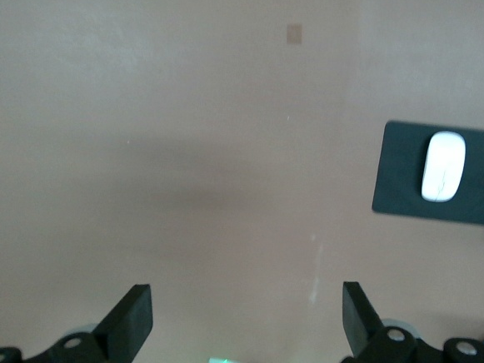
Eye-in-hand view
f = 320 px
The longest measurement of the mouse @ [446, 150] is around 11.6 cm.
The real-world width of the mouse @ [446, 150] is close to 5.9 cm.
